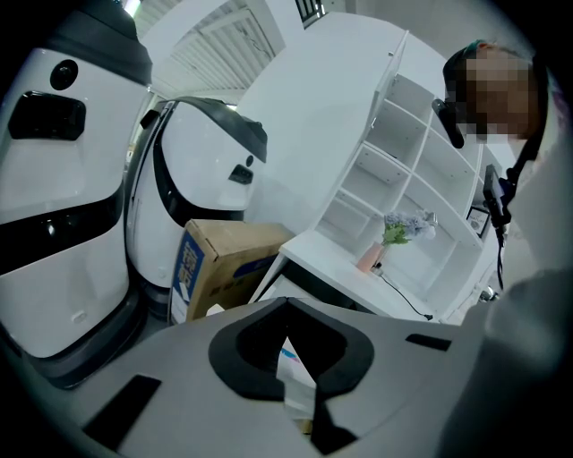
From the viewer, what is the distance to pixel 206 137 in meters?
0.342

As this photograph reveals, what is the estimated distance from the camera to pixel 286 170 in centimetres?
78.1

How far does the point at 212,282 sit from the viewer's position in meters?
0.314

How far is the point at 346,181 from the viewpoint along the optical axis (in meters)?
0.668

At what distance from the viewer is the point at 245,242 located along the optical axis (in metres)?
0.381

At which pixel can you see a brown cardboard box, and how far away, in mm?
(225, 263), 308 mm

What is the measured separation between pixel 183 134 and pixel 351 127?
838mm

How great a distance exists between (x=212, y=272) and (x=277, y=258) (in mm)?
158

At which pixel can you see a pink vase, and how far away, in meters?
[372, 258], 0.441 meters

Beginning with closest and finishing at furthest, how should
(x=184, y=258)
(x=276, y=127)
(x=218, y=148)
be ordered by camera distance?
(x=184, y=258), (x=218, y=148), (x=276, y=127)

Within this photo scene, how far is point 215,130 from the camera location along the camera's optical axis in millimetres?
340

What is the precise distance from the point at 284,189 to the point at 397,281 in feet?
2.892

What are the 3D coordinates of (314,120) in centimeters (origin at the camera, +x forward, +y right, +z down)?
(69.0, 18.9, -69.3)

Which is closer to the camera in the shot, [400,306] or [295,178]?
[400,306]

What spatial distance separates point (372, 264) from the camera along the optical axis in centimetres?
44.6

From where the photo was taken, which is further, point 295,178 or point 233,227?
point 295,178

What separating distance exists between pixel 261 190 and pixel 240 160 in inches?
14.64

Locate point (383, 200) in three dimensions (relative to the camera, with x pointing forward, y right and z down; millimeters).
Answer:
(592, 507, -158)

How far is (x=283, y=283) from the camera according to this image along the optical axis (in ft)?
1.290
